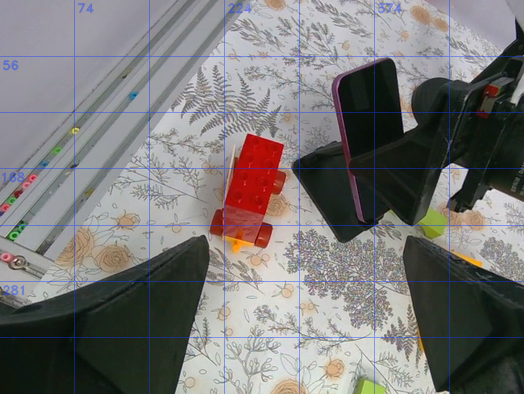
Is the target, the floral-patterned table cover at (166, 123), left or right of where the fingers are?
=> left
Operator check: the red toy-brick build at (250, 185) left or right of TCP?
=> left
